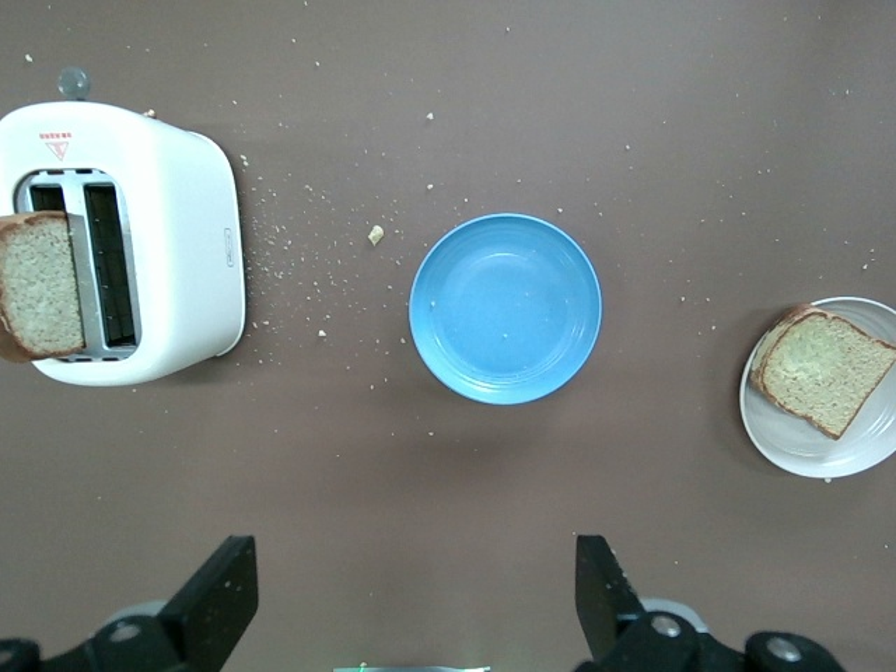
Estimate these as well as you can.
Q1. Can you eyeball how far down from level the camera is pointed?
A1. About 80 degrees

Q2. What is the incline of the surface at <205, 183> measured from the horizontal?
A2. About 90 degrees

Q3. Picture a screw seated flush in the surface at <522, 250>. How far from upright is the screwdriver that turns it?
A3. About 12 degrees

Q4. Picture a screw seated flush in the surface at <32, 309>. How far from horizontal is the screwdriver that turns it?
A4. About 0 degrees

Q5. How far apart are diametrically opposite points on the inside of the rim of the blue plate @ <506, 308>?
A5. About 0.19 m

